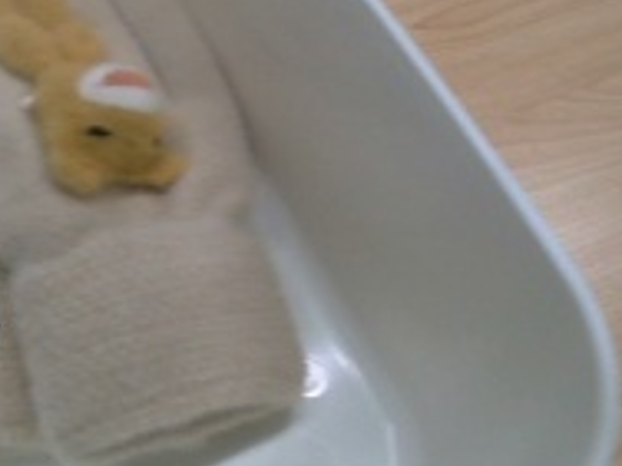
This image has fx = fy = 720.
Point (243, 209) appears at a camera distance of 21 cm.
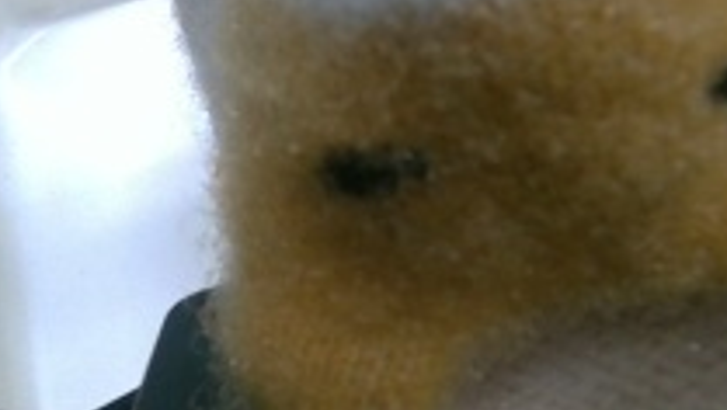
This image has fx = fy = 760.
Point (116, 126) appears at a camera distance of 24 cm.
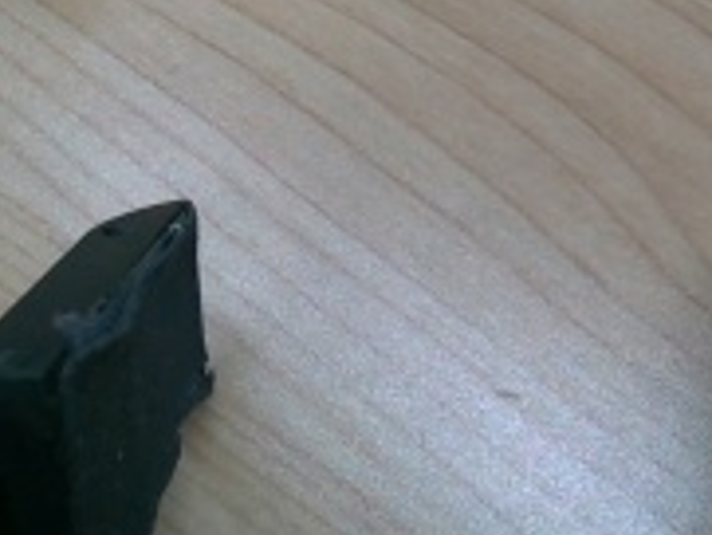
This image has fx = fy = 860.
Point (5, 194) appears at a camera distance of 12 cm.
